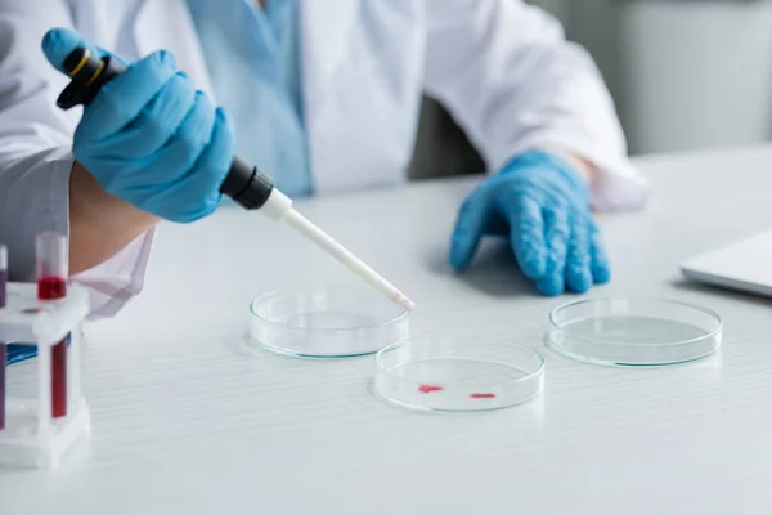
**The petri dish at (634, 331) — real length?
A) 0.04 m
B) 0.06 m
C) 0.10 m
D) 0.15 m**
C

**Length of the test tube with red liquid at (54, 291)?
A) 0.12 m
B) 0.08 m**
B

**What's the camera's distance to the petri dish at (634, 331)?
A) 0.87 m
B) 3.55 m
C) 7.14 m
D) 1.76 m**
A

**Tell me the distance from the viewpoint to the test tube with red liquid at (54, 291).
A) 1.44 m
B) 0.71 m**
B

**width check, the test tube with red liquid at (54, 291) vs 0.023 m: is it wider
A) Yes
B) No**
B

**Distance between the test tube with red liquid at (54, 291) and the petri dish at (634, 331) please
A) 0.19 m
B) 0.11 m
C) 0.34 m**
C

